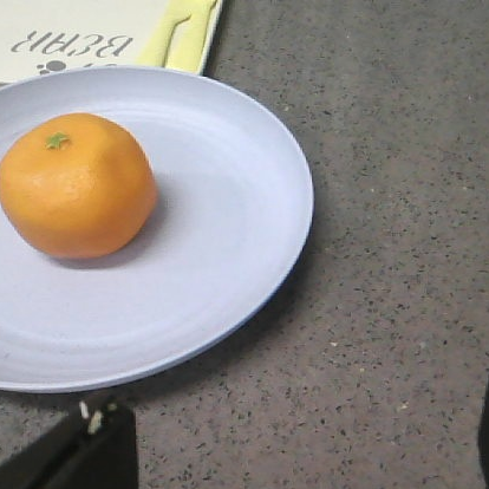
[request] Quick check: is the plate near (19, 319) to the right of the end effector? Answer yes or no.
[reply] no
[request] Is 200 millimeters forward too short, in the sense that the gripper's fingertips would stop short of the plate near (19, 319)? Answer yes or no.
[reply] no
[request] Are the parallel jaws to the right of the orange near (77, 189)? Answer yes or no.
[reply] yes
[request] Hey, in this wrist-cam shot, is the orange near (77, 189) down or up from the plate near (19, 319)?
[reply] up
